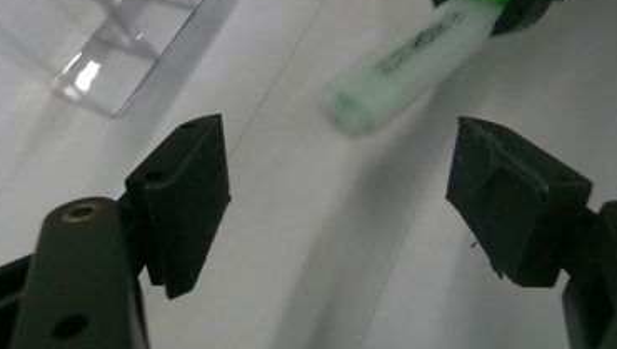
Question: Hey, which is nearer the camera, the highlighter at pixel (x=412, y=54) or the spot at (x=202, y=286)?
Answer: The highlighter at pixel (x=412, y=54).

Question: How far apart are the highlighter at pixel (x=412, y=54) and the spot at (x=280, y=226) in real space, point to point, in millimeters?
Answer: 90 mm.

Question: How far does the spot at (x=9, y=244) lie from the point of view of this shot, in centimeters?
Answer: 18.4 cm.

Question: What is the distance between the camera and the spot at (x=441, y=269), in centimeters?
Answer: 14.6 cm.

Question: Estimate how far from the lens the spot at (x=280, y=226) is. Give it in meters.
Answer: 0.164 m.

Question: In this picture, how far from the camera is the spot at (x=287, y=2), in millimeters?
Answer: 215 mm.

